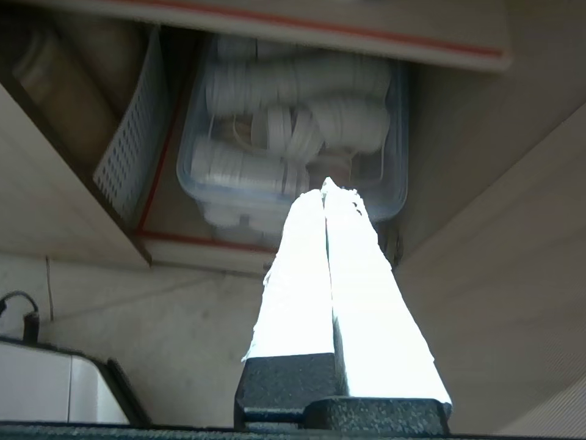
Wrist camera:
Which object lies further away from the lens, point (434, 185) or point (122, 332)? point (122, 332)
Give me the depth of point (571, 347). ~25.9 centimeters
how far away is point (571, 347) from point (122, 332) ~66.8 centimeters
